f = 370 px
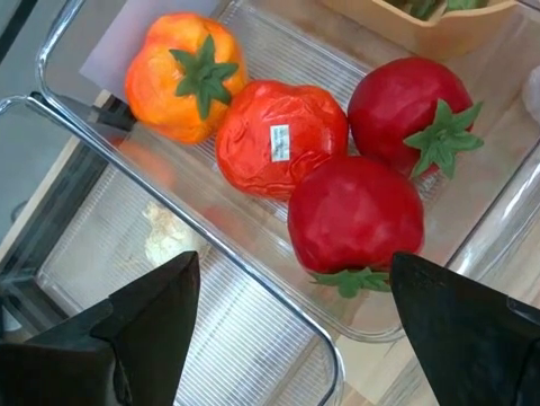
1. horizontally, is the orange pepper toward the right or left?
Left.
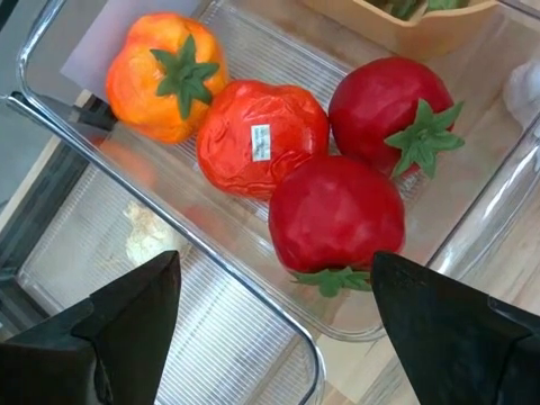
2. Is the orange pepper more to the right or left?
Left.
